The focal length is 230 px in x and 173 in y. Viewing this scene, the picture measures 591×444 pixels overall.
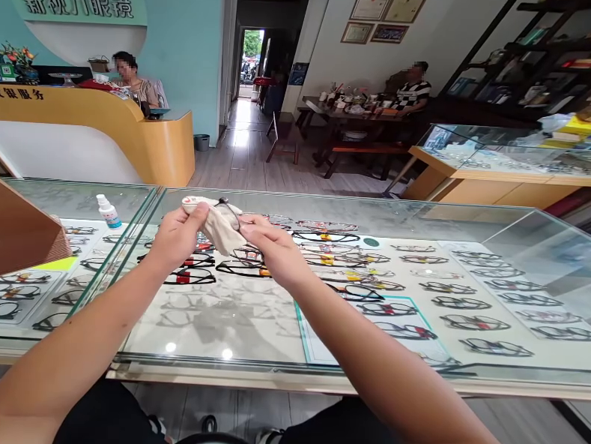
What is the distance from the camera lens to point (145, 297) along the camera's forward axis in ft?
0.834

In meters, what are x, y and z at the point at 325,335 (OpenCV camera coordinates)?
(0.031, 0.184, 0.316)

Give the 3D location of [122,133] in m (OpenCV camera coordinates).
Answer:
(-1.253, -0.881, 1.414)

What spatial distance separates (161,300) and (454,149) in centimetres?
264.7

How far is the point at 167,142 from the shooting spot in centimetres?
165.2

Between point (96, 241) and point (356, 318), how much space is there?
0.778 meters

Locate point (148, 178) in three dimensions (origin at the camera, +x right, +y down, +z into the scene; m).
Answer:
(-1.254, -0.510, 1.741)

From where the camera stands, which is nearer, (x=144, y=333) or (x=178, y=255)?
(x=178, y=255)

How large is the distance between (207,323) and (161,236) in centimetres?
40.2

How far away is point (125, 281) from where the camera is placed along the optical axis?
0.241m

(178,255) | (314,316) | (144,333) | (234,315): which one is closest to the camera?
(178,255)

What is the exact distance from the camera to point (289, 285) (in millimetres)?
308

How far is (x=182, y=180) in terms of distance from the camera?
207.2 centimetres

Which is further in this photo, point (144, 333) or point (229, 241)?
point (144, 333)

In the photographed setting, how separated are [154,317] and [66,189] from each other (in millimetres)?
854

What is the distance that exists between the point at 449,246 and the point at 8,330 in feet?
4.444

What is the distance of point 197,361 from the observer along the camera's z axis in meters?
0.473

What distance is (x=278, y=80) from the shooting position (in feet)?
17.108

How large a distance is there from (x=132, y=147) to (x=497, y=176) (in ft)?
8.914

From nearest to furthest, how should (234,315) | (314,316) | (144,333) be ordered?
(314,316) < (144,333) < (234,315)

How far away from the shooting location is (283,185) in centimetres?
256.7

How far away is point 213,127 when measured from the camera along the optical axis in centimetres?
294.5
